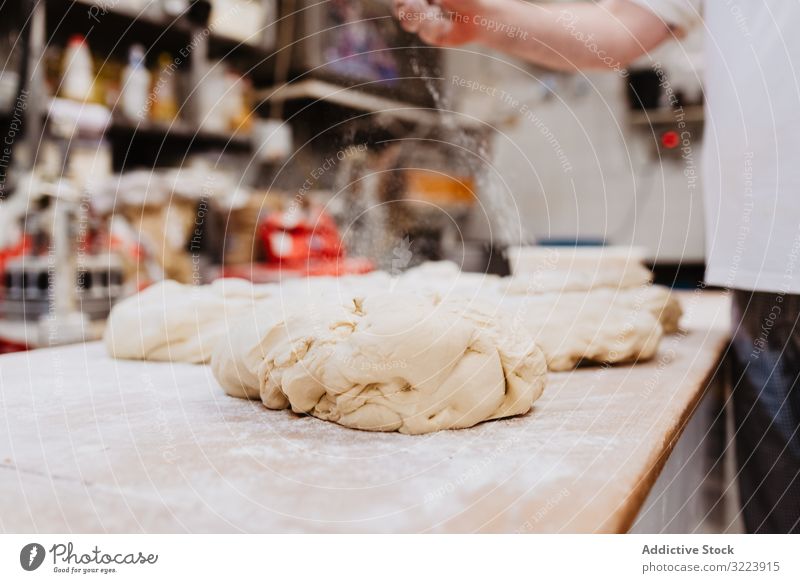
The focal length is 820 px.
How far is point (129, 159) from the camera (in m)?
2.749
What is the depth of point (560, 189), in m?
3.810
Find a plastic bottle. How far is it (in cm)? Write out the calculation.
Position in the image: (135, 86)
Endpoints: (135, 120), (136, 45)
Size in pixels = sqrt((136 - 135)**2 + (120 - 45)**2) = 75 px
Actual size ~ 23.2 cm
Depth = focal length * actual size / size in pixels = 820 * 23.2 / 75 = 253.7 cm
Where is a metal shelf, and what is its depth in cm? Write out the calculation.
Position in the image: (362, 103)
Endpoints: (258, 91), (482, 123)
Size in pixels = sqrt((482 - 258)**2 + (123 - 91)**2) = 226 px
Actual size ~ 81.5 cm
Depth = focal length * actual size / size in pixels = 820 * 81.5 / 226 = 295.7 cm
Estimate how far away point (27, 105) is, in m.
2.275
